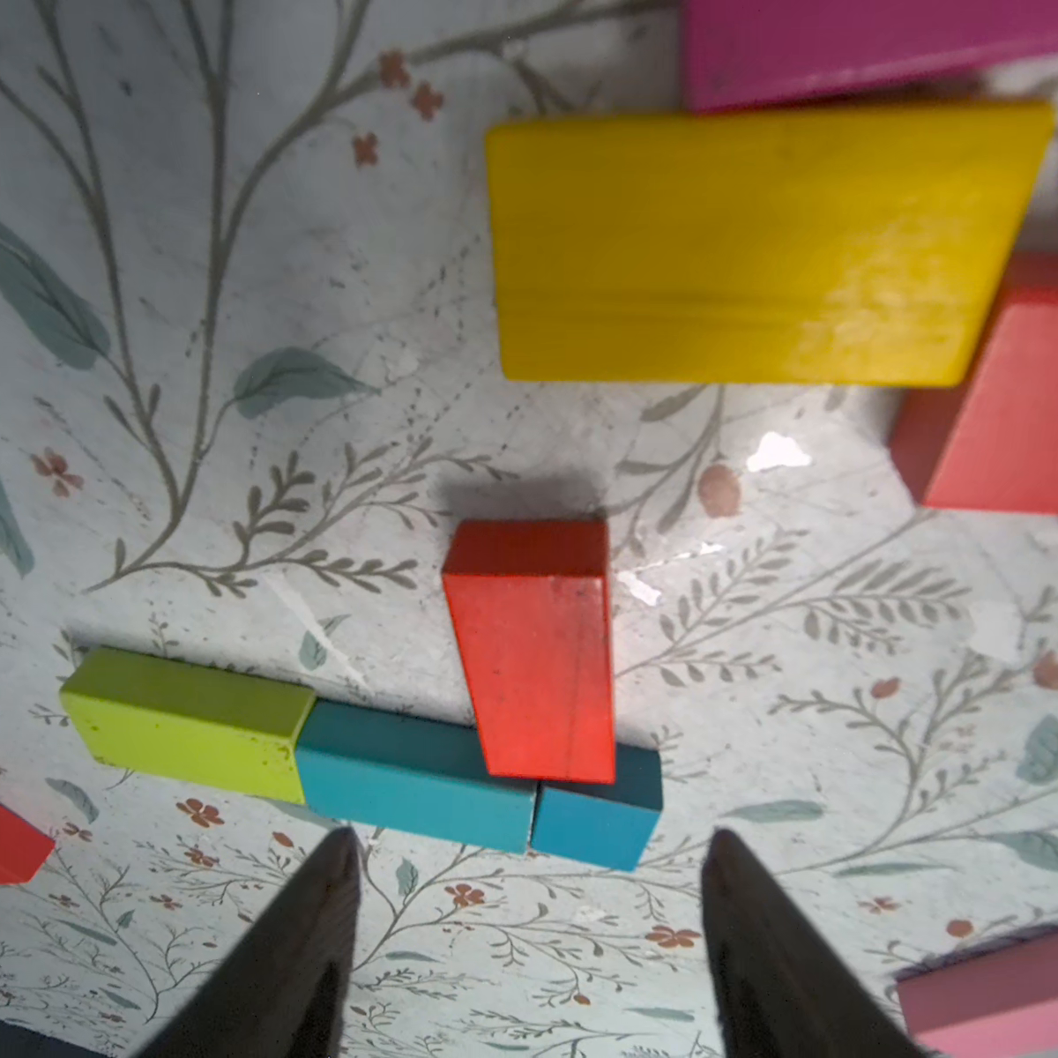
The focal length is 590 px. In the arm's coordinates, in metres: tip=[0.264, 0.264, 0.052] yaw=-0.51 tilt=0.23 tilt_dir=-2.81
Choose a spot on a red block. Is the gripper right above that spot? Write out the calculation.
Red block: pixel (533, 649)
Spot straight below the gripper: (568, 685)
Error right in the picture ≈ -0.006 m
Error up in the picture ≈ 0.009 m
Picture right, in the arm's axes = (cos(yaw), sin(yaw)) = (cos(-0.51), sin(-0.51)) = (0.873, -0.488)
Picture up, in the arm's axes = (-sin(yaw), cos(yaw)) = (0.488, 0.873)
Move = error right * picture right + error up * picture up = -0.006 * (0.873, -0.488) + 0.009 * (0.488, 0.873) = (-0.001, 0.011) m
New position = tip + move = (0.264, 0.264) + (-0.001, 0.011) = (0.263, 0.275) m
Distance to move = sqrt((-0.001)^2 + 0.011^2) = 0.011 m
Lined up (within 0.02 m)? 0.011 < 0.02, so yes
